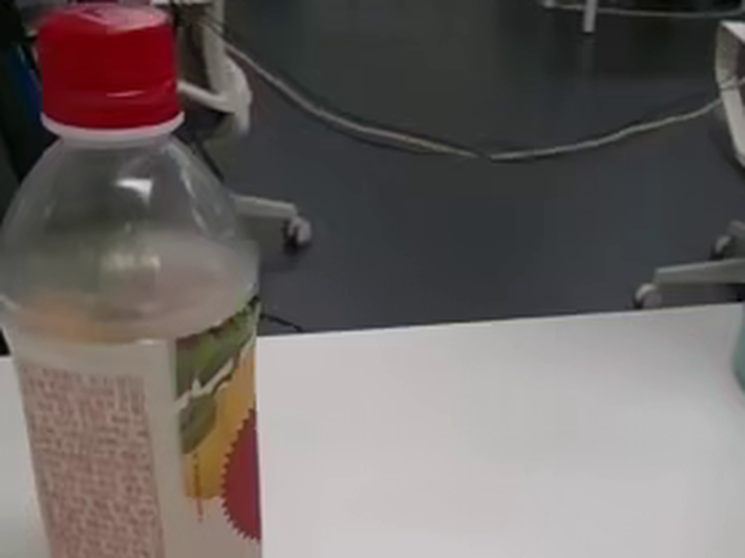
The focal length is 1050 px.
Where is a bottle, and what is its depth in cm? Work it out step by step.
Pixel: (134, 388)
Opposite edges: (18, 377), (255, 366)
Apparent size = sqrt((255 - 18)^2 + (377 - 366)^2) = 237 px
True size: about 6.0 cm
Depth = focal length * true size / apparent size = 1050 * 6.0 / 237 = 26.6 cm
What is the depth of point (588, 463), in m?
0.459
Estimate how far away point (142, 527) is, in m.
0.279
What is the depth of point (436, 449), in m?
0.463
